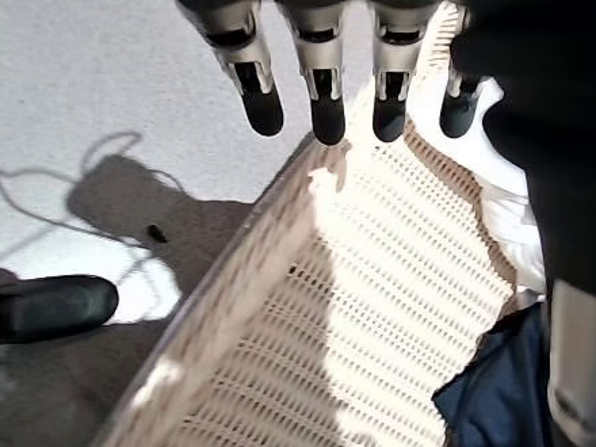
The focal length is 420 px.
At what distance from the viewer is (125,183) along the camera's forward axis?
0.552 metres

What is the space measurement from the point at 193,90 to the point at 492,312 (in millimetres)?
465

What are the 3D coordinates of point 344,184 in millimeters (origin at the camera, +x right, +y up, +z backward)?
(31, 25, -274)

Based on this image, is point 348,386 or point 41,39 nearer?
point 348,386

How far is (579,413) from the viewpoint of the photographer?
0.237 ft

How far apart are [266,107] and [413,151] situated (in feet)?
0.513

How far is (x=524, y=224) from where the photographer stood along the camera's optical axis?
27.1 centimetres

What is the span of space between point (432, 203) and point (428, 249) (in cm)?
3.2

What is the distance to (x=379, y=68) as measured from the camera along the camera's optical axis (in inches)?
5.85

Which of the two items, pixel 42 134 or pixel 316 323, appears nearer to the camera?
pixel 316 323

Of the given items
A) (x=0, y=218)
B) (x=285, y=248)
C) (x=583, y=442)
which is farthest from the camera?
(x=0, y=218)

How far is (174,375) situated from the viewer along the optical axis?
0.724ft

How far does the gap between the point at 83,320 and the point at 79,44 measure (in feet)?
1.112

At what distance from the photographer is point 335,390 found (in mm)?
264

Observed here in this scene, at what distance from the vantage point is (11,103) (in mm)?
546

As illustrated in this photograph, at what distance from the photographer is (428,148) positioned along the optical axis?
0.945ft

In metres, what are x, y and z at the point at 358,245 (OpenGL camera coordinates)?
(0.040, -0.015, -0.273)

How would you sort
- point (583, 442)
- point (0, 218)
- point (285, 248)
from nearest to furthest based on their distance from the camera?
point (583, 442)
point (285, 248)
point (0, 218)

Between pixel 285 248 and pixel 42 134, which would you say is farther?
pixel 42 134

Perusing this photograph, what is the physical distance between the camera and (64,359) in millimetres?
514

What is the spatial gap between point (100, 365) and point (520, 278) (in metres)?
0.472

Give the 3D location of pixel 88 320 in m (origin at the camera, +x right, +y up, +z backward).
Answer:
(-0.244, -0.115, -0.518)

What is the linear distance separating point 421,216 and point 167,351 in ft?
0.593
